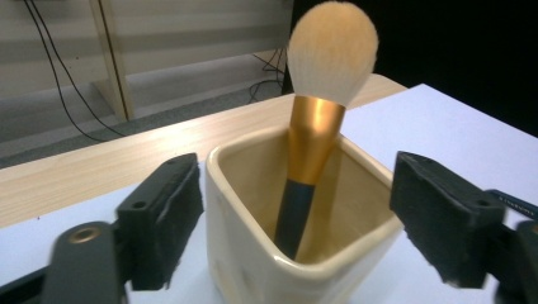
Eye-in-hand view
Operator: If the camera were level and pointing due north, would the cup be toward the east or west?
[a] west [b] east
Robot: [b] east
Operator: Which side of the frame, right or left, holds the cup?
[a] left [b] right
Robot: [b] right
